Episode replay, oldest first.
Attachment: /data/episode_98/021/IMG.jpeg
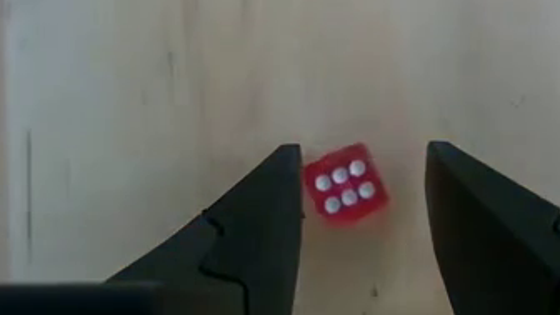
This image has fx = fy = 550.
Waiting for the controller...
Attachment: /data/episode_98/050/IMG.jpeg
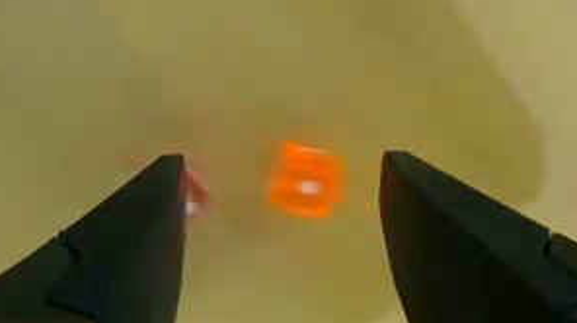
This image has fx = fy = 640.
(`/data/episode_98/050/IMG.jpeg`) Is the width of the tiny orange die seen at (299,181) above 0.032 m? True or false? False
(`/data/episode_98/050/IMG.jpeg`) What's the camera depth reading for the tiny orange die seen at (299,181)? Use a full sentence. The picture puts the tiny orange die seen at (299,181) at a depth of 0.16 m.
